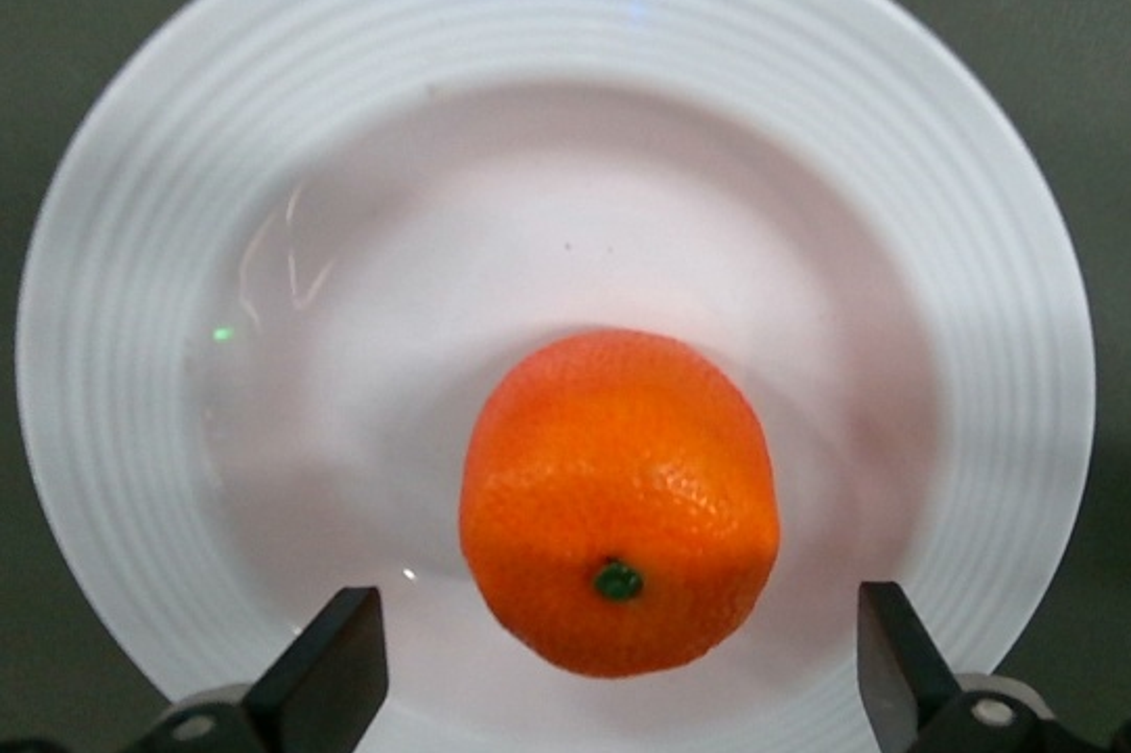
* **the orange physical width (inches):** 2.4
* **distance between the orange at (621, 498) and the pale plate at (126, 346) (inches):** 4.2
